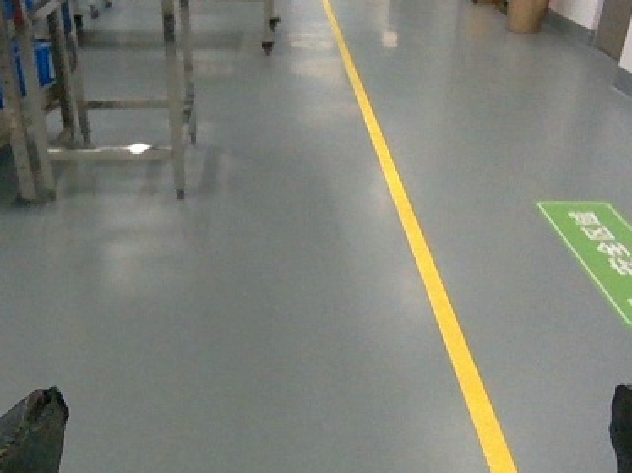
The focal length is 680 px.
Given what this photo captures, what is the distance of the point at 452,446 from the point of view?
1435mm

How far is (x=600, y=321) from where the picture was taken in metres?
1.87

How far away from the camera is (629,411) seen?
0.10 meters

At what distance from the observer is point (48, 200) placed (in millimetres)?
2394

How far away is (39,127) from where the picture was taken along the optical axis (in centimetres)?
226.8

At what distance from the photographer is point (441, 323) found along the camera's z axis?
1829 mm

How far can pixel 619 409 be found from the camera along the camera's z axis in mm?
103
